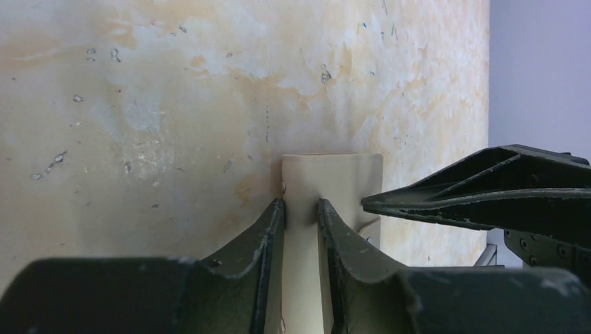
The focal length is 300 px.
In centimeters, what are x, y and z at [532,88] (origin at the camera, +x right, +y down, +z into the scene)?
(40.6, -13.8, 51.9)

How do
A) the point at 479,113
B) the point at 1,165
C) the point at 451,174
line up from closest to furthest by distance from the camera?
the point at 1,165 → the point at 451,174 → the point at 479,113

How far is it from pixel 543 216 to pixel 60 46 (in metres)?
0.173

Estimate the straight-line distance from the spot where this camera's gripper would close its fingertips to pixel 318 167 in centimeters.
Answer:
2.2

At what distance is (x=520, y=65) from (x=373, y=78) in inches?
18.25

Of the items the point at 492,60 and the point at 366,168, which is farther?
the point at 492,60

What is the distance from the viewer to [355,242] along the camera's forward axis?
3.59 inches

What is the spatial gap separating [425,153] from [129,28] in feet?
0.911

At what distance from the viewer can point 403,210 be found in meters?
0.150

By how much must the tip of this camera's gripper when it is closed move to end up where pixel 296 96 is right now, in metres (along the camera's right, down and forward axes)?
(-0.002, -0.058, 0.016)

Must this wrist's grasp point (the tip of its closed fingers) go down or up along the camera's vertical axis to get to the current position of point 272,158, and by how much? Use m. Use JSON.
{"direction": "up", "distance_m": 0.023}

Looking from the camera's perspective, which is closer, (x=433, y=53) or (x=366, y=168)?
(x=366, y=168)

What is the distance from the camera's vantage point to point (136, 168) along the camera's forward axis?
0.350 ft

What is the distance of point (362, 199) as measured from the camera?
0.184 meters

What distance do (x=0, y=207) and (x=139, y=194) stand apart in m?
0.036

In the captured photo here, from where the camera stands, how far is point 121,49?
0.333 ft

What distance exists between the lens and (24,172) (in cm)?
8.5

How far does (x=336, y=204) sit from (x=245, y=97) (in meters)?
0.074

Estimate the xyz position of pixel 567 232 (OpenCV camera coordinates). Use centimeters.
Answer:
(9.5, 2.3, 10.5)

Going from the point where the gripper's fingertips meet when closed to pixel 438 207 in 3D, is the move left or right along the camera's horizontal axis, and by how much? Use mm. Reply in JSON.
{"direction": "right", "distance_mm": 63}

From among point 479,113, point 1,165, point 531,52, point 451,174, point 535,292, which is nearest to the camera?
point 535,292

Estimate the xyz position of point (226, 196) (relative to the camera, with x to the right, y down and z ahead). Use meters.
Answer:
(-0.033, 0.013, 0.135)

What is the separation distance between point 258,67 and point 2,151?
99 mm

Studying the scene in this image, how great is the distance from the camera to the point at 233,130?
136 mm

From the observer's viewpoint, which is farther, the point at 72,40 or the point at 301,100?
the point at 301,100

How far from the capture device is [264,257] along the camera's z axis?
0.315 ft

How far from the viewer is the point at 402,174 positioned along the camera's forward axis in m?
0.269
